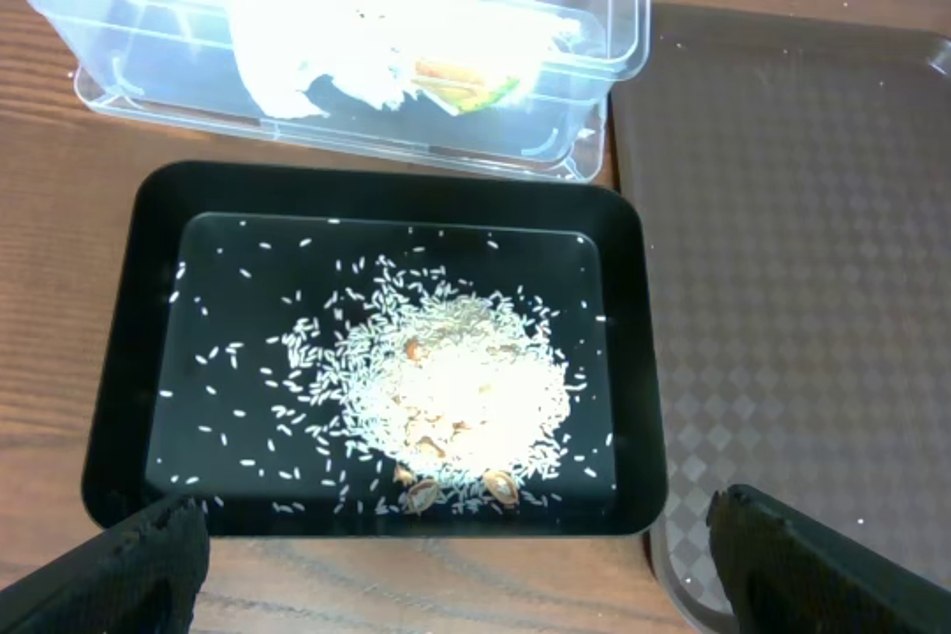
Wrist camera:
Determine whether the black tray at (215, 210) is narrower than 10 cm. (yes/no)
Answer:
No.
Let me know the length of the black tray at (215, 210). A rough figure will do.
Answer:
Approximately 28 cm.
